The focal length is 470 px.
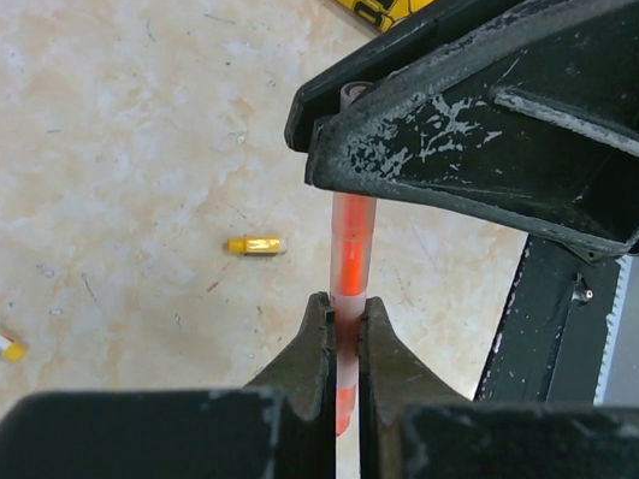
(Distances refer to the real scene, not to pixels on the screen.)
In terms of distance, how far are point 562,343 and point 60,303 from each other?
0.40 m

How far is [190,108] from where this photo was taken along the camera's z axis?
34.8 cm

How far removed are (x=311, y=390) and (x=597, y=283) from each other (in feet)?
1.51

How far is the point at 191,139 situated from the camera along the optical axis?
0.34 m

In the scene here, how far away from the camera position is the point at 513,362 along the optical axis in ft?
1.28

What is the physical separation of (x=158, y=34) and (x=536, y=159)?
0.33 meters

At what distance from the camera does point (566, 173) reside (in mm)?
102

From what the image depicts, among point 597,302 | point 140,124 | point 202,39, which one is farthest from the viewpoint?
point 597,302

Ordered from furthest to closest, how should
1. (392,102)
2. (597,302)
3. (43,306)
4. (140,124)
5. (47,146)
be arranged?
(597,302) > (140,124) > (47,146) > (43,306) > (392,102)

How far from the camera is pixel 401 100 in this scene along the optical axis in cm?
7.7

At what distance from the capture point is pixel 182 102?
34.7 centimetres

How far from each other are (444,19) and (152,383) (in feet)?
0.89

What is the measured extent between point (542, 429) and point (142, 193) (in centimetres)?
32.1

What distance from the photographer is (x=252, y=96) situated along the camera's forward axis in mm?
369

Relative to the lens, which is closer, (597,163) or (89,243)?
(597,163)

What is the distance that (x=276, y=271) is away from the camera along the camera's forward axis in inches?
13.36

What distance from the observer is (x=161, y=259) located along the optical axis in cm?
31.4

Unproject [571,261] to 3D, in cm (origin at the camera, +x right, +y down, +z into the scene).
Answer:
(24.5, 2.2, 44.0)

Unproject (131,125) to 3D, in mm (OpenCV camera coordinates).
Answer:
(-128, -78, 330)

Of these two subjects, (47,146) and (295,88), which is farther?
(295,88)

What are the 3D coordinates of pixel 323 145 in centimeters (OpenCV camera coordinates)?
(0.1, -1.6, 7.9)

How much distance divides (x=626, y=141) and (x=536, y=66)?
1.06 inches

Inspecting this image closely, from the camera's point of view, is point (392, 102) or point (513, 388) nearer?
point (392, 102)
